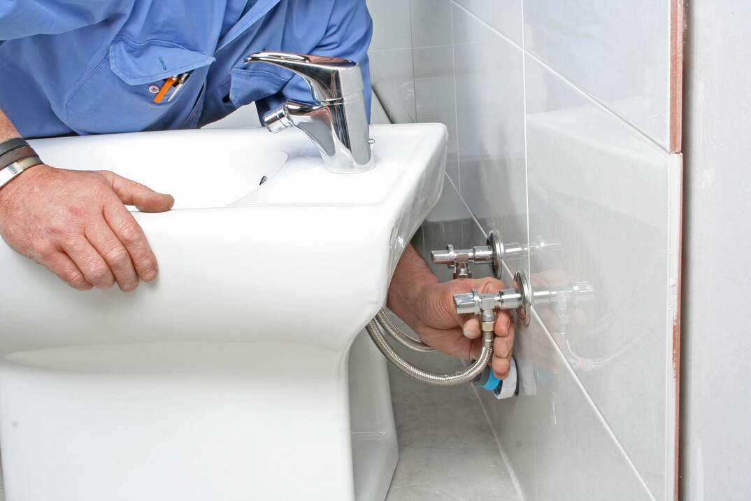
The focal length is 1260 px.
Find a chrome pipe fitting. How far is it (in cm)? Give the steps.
Pixel: (473, 257)
Edge pixels: (433, 262), (505, 252)
Size in pixels = sqrt((505 - 433)^2 + (262 - 252)^2) = 73 px
Real size ≈ 8.5 cm
Depth = focal length * real size / size in pixels = 1260 * 8.5 / 73 = 146.7 cm
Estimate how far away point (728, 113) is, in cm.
91.5
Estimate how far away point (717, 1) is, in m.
0.913
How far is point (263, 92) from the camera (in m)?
1.539
